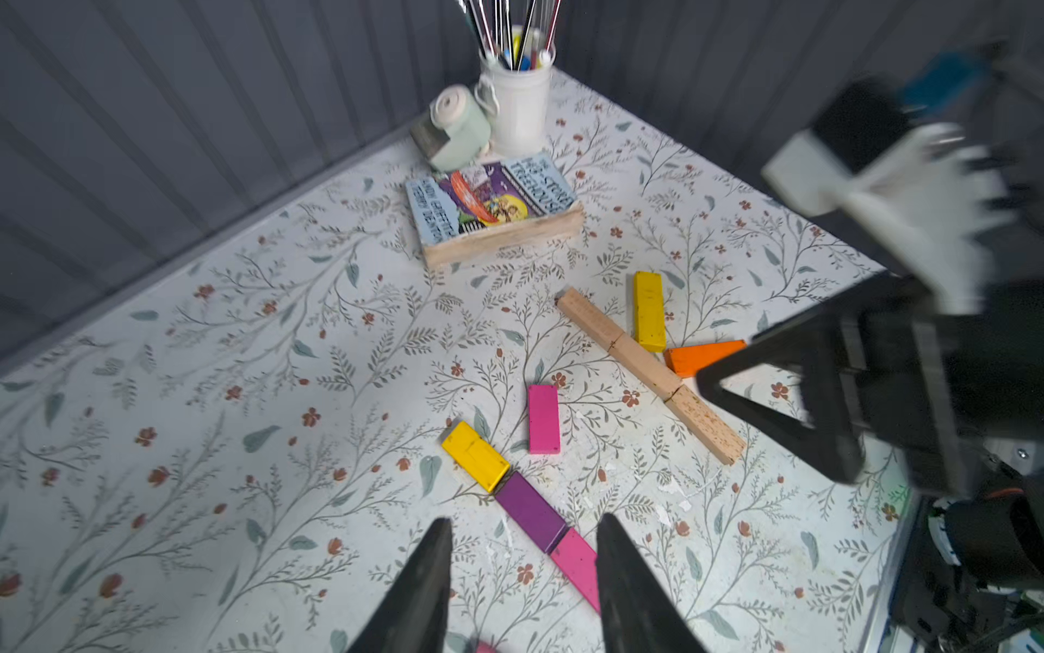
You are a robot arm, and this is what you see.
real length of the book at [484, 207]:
7.7 inches
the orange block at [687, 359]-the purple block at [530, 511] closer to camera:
the purple block
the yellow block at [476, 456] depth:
12.9 inches
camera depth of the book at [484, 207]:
17.4 inches
